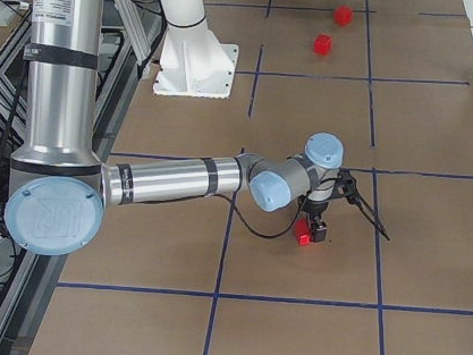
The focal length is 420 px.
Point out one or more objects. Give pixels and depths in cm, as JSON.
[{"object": "red block", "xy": [322, 43], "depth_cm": 151.8}, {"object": "red block far left side", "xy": [343, 14], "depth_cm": 162.1}]
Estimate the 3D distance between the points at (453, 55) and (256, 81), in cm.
73.0
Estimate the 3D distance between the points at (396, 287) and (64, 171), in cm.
78.1
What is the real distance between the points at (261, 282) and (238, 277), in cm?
6.0
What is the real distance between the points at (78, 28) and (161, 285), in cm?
66.8
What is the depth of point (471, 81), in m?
1.455
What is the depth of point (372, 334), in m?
0.971
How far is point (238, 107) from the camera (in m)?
1.386
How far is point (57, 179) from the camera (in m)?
0.553
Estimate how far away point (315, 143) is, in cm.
82.4
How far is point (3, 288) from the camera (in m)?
1.780
